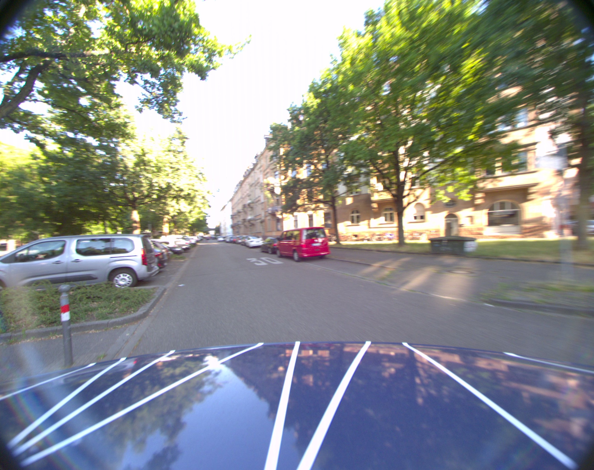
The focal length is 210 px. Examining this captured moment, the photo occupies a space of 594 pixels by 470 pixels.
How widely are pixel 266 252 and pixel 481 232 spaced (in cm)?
2040

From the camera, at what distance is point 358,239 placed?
25681mm

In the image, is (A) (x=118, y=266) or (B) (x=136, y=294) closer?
(B) (x=136, y=294)

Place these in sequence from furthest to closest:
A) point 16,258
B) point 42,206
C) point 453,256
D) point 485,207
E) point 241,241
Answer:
1. point 241,241
2. point 485,207
3. point 42,206
4. point 453,256
5. point 16,258

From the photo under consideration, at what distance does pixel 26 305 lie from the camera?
14.4ft

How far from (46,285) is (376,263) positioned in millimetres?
11374

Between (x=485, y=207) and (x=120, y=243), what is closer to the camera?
(x=120, y=243)

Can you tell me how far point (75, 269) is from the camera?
19.8 ft

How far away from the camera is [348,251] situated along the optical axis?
15719mm

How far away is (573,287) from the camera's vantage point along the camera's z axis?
487cm

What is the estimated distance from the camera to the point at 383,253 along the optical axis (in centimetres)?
1304

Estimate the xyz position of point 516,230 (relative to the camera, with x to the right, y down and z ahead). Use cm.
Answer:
(1961, -61, 1871)

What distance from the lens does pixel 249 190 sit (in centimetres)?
5178

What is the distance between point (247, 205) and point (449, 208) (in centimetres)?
4454

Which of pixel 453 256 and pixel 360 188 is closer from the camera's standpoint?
pixel 453 256

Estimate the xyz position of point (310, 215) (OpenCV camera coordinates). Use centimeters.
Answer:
(170, -316, 2972)

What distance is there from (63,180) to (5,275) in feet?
24.7

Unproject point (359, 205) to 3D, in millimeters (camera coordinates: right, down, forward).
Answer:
(7473, -3894, 25449)

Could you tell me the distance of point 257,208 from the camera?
45166 millimetres

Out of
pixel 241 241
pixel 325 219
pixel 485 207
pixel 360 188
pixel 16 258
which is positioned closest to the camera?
pixel 16 258

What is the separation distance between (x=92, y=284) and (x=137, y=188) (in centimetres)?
1005

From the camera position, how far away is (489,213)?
78.1ft

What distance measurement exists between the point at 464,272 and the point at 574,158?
709 centimetres
